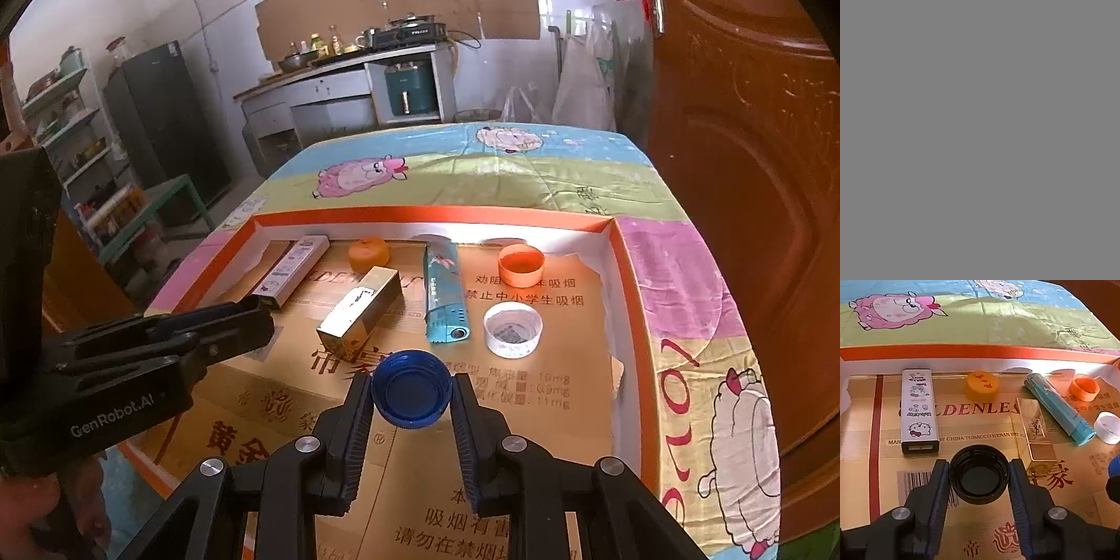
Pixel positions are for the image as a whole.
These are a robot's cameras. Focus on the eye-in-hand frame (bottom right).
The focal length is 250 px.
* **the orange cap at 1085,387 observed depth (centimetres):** 23.1
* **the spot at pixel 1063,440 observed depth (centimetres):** 19.1
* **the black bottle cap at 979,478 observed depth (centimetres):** 12.4
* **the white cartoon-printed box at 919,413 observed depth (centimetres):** 16.6
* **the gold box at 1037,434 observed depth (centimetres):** 16.5
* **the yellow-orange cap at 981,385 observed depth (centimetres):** 20.1
